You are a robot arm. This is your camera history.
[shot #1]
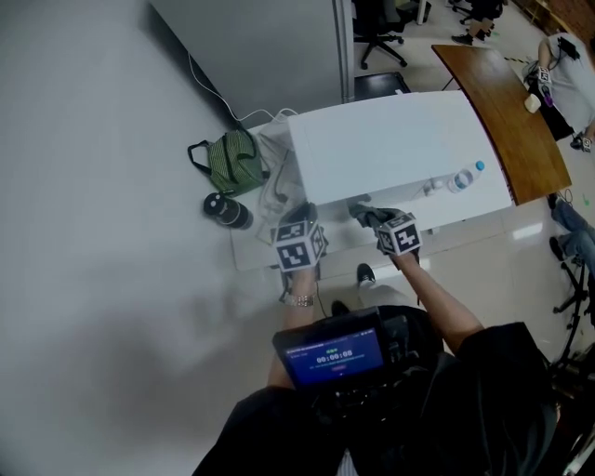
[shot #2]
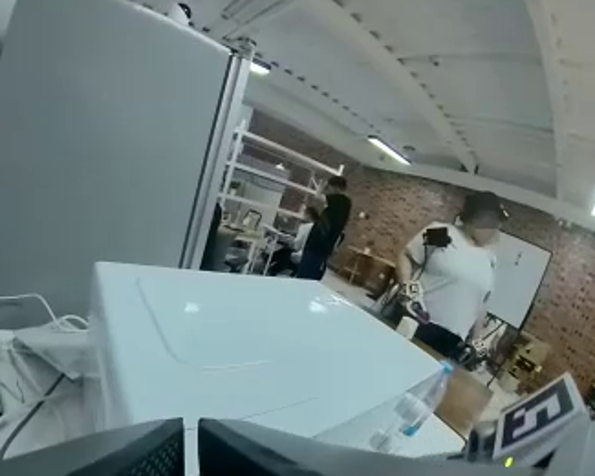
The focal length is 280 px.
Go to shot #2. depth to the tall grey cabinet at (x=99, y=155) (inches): 18.6
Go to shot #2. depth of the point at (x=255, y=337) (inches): 9.3
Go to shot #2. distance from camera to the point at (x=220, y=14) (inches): 92.1
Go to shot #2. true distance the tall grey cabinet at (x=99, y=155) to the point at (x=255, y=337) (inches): 20.3
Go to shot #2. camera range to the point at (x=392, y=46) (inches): 103.3
